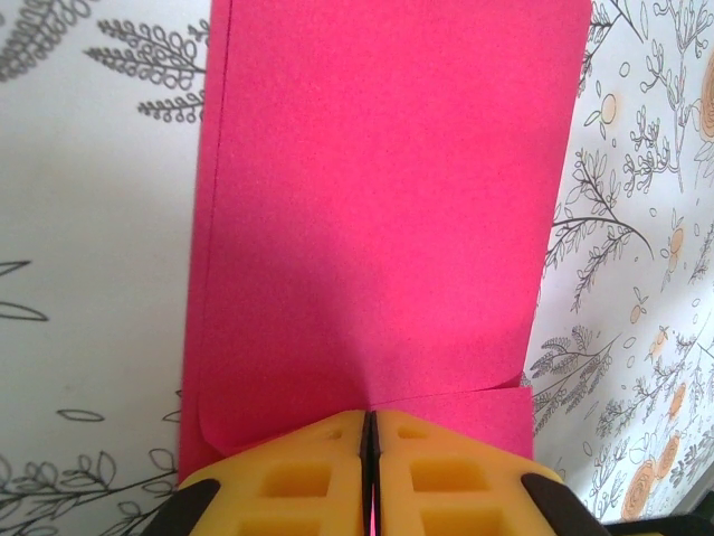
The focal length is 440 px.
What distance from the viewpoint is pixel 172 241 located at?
2.50 inches

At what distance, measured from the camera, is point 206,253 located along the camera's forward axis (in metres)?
0.07

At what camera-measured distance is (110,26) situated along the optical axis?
2.13 inches

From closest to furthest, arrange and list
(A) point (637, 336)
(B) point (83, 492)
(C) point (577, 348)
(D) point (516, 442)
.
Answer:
(B) point (83, 492) → (D) point (516, 442) → (C) point (577, 348) → (A) point (637, 336)

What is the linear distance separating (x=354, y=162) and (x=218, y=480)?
0.184 feet

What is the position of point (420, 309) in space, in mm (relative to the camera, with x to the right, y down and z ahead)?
(14, 9, 97)

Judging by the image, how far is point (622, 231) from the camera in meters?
0.15

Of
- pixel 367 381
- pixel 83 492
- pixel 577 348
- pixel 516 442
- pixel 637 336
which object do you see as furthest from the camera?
pixel 637 336

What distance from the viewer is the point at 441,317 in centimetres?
10.2

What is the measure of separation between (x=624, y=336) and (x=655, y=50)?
4.13 inches

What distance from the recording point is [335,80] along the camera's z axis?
74 millimetres

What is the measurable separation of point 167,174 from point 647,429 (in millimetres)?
252

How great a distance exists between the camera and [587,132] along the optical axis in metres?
0.13

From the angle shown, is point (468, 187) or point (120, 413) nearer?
point (120, 413)

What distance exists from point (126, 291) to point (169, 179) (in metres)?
0.02

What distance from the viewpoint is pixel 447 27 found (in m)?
0.09

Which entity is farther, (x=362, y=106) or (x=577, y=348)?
(x=577, y=348)

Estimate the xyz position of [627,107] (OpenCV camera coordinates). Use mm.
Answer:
(87, -52, 138)

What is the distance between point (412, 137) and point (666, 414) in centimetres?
23.9

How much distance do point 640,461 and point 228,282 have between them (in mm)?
246

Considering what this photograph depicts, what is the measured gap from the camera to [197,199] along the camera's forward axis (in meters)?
0.06

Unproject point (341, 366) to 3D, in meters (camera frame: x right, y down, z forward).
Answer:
(-0.003, 0.020, 0.087)

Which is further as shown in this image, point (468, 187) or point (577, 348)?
point (577, 348)
